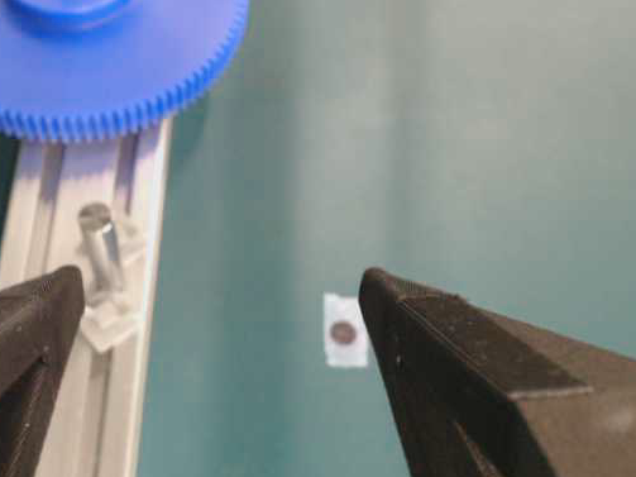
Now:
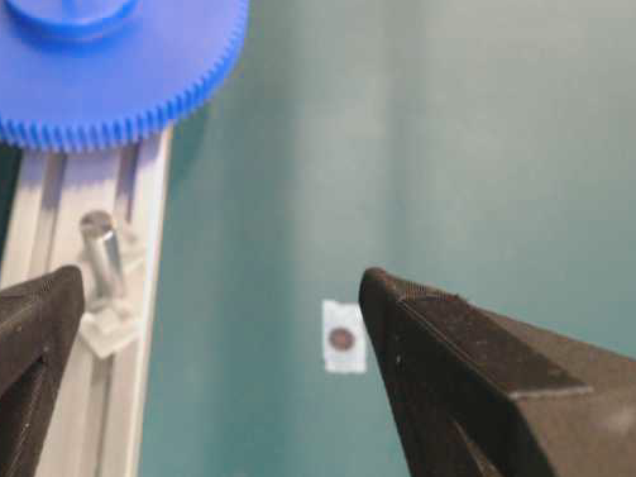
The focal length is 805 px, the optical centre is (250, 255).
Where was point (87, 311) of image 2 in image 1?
[86, 306]
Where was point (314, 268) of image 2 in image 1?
[315, 261]
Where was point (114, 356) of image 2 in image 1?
[113, 350]
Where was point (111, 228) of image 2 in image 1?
[110, 220]
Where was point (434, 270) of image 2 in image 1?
[436, 263]
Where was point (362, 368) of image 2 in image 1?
[363, 362]
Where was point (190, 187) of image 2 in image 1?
[190, 179]
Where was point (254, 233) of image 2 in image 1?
[255, 225]
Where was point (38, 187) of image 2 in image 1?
[36, 178]
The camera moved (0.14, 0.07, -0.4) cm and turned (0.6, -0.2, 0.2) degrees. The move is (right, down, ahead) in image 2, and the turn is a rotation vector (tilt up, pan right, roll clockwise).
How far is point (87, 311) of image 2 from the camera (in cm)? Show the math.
Same point in image 1: (86, 306)
Lens distortion: small
Corrected for the turn = (86, 306) rotated by (-0.6, 0.2, -0.2) degrees = (89, 315)
Shift in y = 315 - 311 = 4 px, too small to triangulate
Estimated depth ≈ 32.4 cm
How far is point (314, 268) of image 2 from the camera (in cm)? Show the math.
Same point in image 1: (315, 261)
Lens distortion: small
Corrected for the turn = (315, 261) rotated by (-0.6, 0.2, -0.2) degrees = (318, 269)
Shift in x = 318 - 314 = 4 px, too small to triangulate
Estimated depth ≈ 37.2 cm
